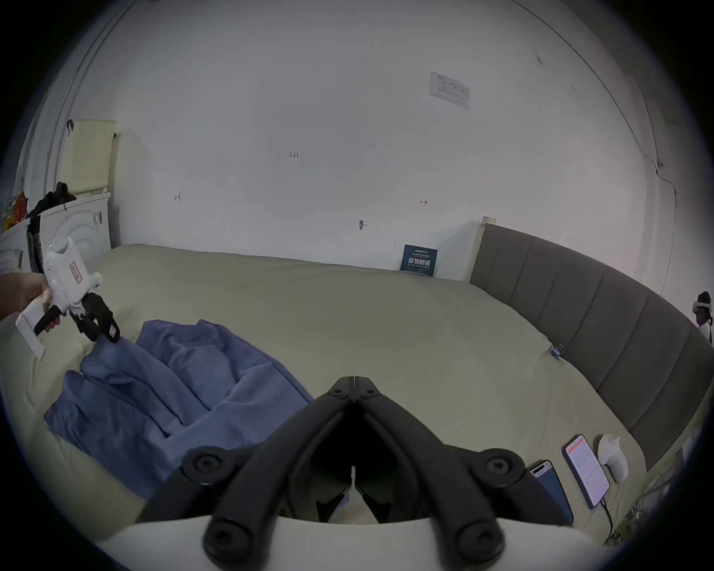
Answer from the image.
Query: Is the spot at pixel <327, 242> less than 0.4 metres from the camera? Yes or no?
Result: no
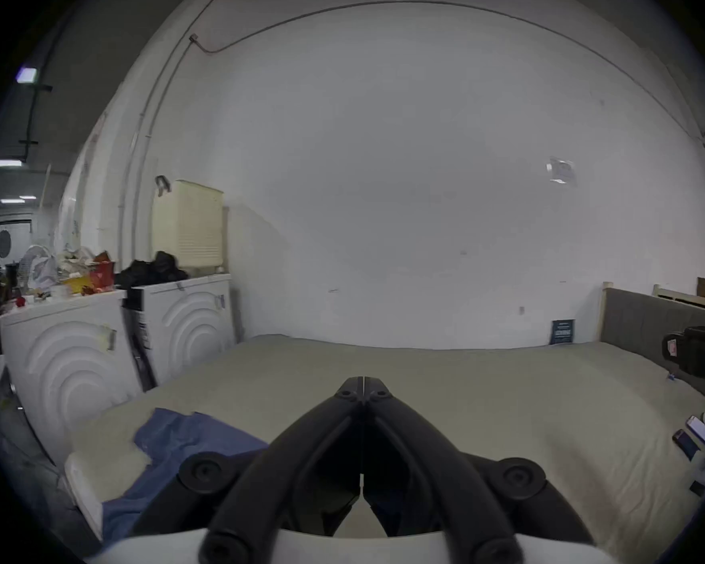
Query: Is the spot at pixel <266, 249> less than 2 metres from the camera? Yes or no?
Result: yes
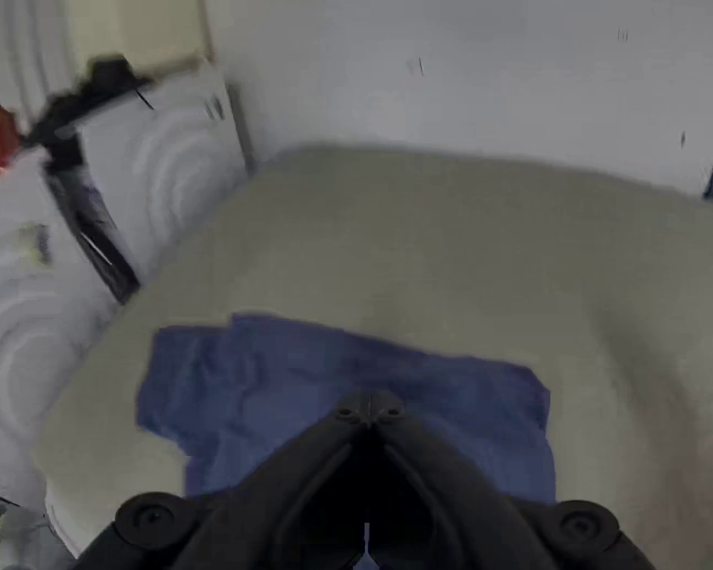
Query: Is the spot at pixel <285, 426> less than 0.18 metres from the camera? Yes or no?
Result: no
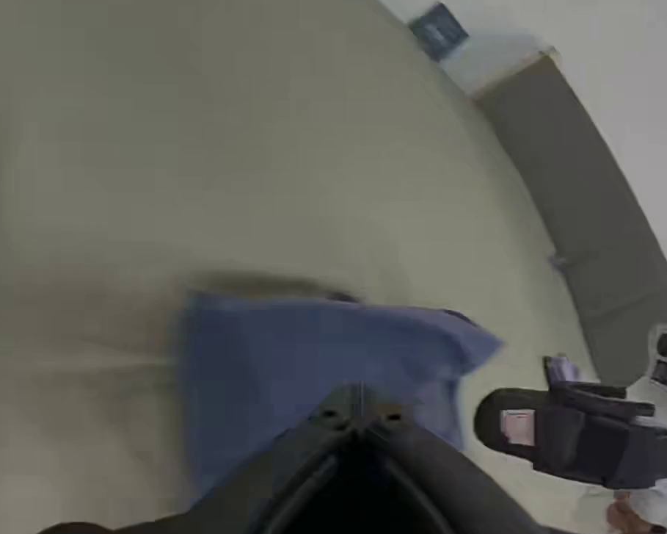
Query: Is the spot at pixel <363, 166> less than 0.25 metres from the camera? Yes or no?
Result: no
